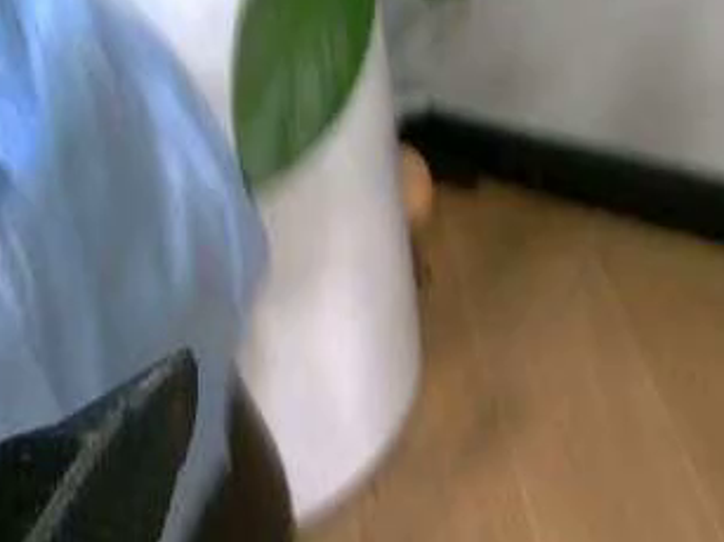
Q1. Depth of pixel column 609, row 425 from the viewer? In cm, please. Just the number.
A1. 66.4

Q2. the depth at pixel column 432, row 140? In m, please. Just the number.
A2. 1.001

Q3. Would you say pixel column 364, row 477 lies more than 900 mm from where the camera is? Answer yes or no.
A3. no

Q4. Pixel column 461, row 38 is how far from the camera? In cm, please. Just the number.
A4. 92.8

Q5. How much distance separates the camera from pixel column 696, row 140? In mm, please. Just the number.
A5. 767

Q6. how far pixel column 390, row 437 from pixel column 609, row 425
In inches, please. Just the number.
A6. 7.9

